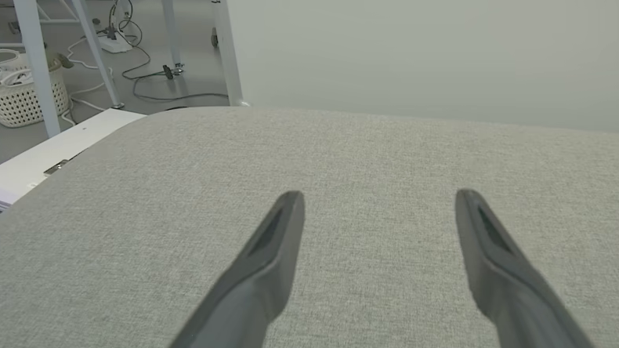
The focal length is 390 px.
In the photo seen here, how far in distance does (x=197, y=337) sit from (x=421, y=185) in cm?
26.5

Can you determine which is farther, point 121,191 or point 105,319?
point 121,191

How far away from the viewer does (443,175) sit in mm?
316

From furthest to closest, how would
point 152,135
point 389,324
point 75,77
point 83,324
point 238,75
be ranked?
point 75,77
point 238,75
point 152,135
point 83,324
point 389,324

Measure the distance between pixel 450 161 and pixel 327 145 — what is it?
118 mm

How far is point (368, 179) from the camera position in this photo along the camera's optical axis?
320mm

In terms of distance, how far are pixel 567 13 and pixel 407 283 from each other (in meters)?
0.514

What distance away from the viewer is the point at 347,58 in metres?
0.650

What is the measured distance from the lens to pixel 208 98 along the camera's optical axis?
1.428m

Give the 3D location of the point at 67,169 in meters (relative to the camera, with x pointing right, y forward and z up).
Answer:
(-0.231, 0.398, 0.004)

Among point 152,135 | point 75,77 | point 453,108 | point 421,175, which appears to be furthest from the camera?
point 75,77

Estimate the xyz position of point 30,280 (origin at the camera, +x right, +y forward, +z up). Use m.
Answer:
(-0.178, 0.265, -0.069)

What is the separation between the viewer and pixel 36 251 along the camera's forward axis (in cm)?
29.0

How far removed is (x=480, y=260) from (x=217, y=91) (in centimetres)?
148.4

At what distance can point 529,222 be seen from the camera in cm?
26.1

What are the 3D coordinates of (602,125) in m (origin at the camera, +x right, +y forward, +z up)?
(0.487, 0.572, 0.081)

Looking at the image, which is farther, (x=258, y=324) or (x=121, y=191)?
(x=121, y=191)

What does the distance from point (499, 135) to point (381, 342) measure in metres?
0.273

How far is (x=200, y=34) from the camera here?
2.063 metres

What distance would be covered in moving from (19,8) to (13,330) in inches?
36.78

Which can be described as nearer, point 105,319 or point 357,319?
point 357,319

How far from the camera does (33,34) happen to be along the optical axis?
0.939 metres

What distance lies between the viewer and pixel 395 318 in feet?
0.694
